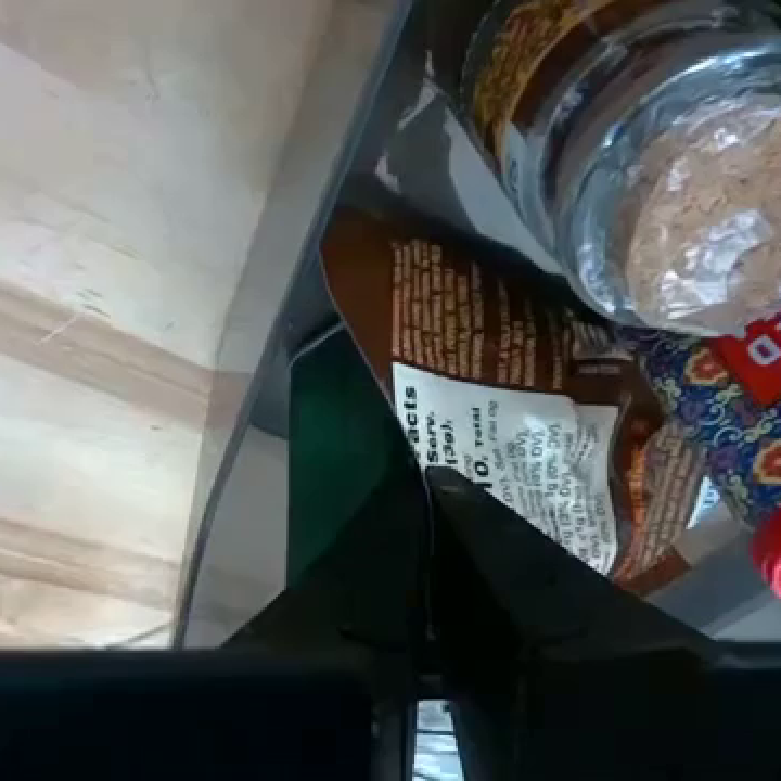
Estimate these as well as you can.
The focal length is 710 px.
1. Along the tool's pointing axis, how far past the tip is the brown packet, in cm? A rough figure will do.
2 cm
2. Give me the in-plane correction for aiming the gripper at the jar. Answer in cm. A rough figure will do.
right by 2 cm, up by 6 cm
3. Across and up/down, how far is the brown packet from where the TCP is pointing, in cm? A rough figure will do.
right by 2 cm, up by 1 cm
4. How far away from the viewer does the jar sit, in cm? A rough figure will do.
7 cm
